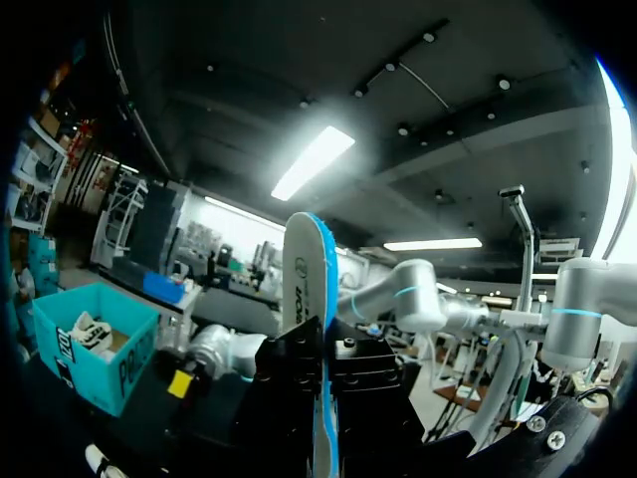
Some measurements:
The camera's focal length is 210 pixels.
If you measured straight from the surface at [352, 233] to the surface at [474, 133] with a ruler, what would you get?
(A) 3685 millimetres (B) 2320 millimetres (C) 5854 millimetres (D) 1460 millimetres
A
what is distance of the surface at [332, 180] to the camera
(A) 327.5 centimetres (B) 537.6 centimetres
A
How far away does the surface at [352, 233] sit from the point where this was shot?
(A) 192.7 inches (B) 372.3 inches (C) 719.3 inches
A
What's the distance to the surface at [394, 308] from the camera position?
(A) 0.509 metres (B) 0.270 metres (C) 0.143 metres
A
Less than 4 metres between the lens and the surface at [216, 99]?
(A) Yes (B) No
A
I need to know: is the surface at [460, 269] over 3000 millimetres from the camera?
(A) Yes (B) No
A
